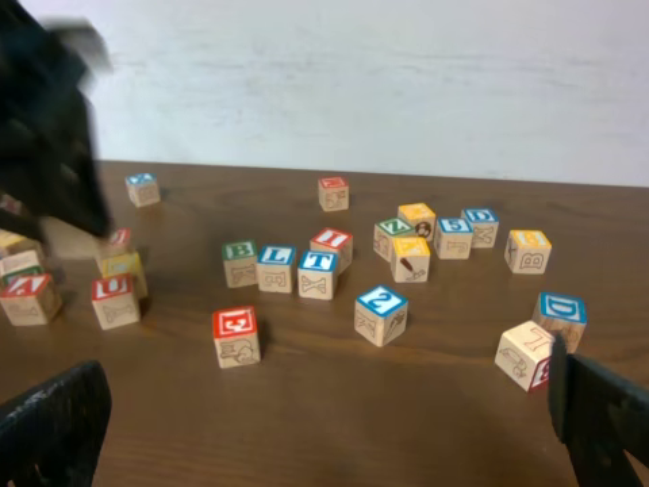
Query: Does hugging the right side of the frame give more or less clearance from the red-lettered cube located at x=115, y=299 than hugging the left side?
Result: More
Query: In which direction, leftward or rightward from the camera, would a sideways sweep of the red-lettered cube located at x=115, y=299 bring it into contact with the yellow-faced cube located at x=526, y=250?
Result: Rightward
